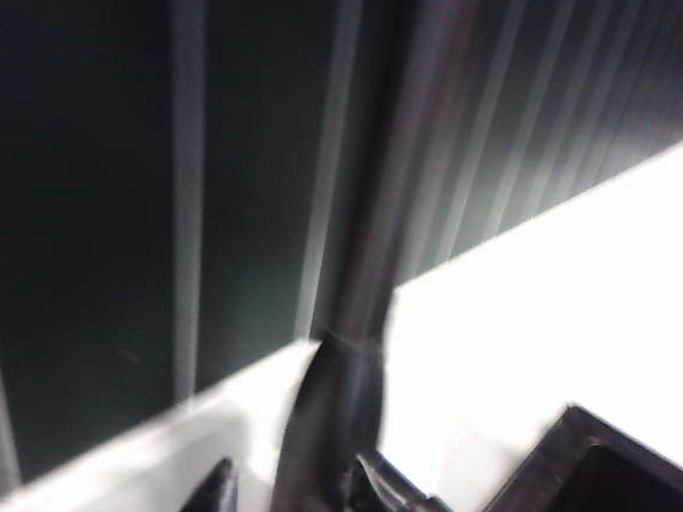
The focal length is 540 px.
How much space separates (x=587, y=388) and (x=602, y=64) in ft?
0.980

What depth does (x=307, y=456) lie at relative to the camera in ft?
0.626

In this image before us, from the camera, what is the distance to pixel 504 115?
1.292 feet

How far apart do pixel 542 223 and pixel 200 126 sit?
0.442m

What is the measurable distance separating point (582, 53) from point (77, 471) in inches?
18.38

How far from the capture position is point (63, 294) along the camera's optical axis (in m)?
0.185

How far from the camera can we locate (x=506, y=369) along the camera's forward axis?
0.419 metres

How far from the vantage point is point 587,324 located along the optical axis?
0.495 m

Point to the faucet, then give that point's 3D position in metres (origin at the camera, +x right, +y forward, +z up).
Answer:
(336, 430), at (-0.002, 0.184, -0.060)

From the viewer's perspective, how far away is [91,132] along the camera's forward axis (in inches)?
6.55

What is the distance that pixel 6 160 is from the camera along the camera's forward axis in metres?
0.152

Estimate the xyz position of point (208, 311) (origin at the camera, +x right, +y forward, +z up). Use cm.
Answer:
(-6.0, 24.3, -2.5)

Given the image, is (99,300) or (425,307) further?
(425,307)

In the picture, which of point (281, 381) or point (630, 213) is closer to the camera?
point (281, 381)

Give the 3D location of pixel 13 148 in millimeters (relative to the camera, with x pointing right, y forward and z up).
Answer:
(-91, 152, 30)

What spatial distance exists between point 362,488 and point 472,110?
0.310m

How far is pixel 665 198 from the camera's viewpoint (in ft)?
2.865

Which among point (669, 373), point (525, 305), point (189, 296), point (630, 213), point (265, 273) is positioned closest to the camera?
point (189, 296)
